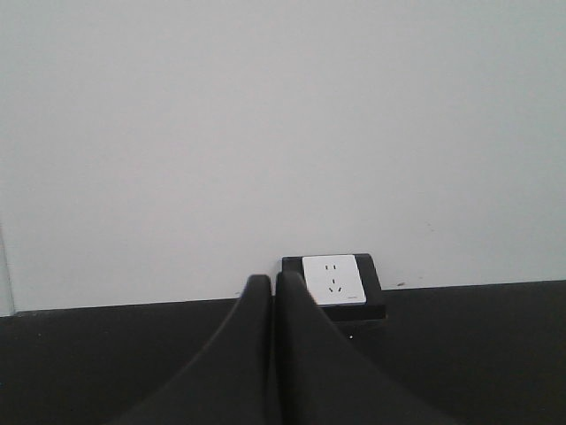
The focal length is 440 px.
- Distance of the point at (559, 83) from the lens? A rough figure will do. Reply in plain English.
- Approximately 0.69 m.
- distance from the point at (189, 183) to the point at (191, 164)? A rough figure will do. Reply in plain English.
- Roughly 0.03 m in a straight line.
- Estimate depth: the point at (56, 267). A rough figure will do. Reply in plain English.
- It's about 0.69 m away.
